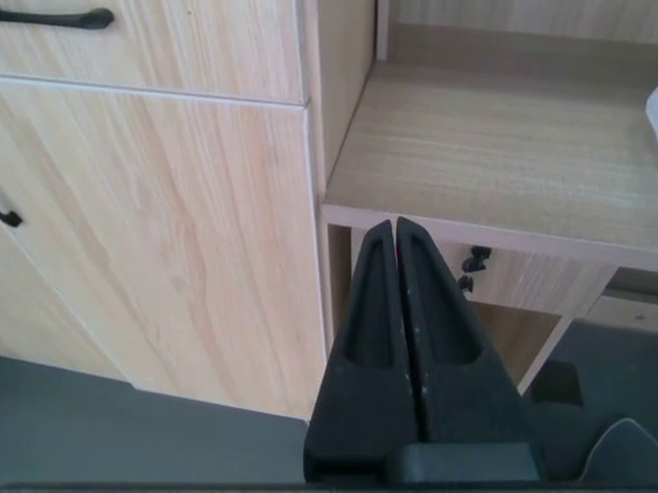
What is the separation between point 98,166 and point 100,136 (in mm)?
41

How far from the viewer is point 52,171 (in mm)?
510

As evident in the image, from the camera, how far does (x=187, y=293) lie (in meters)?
0.627

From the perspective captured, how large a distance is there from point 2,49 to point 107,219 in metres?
0.197

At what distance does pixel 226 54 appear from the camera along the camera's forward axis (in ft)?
1.271

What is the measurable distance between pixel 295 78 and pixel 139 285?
0.390 meters

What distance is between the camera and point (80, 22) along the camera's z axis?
380 millimetres

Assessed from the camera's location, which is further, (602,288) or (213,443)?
(213,443)

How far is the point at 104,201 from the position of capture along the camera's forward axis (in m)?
0.529

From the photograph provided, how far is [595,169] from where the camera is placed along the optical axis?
498mm

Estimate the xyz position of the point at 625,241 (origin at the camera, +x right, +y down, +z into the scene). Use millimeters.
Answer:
(295, -5, 437)

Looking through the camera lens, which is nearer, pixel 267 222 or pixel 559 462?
pixel 267 222

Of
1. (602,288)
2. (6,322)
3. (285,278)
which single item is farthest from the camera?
(6,322)

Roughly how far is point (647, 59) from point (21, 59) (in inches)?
30.07

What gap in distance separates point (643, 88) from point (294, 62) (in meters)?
0.493

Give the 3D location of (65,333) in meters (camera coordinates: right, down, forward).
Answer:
(-0.447, 0.147, 0.773)

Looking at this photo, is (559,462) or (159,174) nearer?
(159,174)

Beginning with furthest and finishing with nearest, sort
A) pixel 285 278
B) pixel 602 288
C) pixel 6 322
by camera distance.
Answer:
pixel 6 322
pixel 285 278
pixel 602 288

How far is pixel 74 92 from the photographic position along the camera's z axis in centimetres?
43.7

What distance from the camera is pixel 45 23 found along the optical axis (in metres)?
0.385

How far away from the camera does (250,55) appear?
1.263ft

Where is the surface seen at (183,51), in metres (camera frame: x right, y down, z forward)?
(-0.126, -0.168, 0.392)

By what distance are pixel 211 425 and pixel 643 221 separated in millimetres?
786
